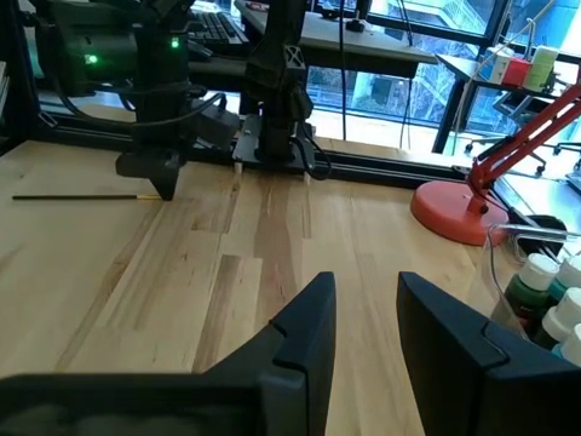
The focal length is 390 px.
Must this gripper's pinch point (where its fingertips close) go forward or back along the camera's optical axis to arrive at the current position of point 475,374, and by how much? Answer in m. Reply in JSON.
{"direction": "back", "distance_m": 0.050}

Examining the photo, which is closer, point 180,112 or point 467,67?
point 180,112

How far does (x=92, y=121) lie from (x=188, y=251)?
1.137ft

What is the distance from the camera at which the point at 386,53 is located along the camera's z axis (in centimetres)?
99.7

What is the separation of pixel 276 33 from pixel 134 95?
0.698ft

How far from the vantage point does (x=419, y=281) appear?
0.093m

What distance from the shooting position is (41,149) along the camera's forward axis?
0.597 meters

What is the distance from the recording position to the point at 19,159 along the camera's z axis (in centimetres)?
56.6

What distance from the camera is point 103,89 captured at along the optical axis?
380mm

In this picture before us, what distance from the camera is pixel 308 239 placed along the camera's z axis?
487 millimetres

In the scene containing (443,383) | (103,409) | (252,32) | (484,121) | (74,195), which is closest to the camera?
(103,409)

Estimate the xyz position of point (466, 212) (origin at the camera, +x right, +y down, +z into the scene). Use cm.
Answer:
(25.3, -0.8, 53.9)

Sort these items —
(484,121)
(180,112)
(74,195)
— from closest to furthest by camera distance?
(180,112), (74,195), (484,121)

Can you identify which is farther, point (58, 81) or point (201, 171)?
point (201, 171)

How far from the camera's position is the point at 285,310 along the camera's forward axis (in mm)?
80

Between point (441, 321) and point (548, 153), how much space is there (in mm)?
4100

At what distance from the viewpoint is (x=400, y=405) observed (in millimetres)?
308

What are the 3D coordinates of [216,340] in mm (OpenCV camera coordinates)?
(-63, 105, 345)

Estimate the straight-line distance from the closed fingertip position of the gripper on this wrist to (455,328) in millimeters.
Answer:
40

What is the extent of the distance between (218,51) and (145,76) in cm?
61.4

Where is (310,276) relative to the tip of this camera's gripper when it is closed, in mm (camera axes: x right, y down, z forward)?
(0, 45, 321)

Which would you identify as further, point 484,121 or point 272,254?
point 484,121

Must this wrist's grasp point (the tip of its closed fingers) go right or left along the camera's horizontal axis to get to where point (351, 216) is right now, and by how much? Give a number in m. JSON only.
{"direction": "right", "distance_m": 0.064}

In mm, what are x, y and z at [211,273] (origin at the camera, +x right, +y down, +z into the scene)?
(-81, 57, 417)

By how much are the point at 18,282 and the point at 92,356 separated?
0.117 meters

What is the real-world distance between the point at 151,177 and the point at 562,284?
39.8 centimetres

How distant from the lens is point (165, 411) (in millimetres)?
36
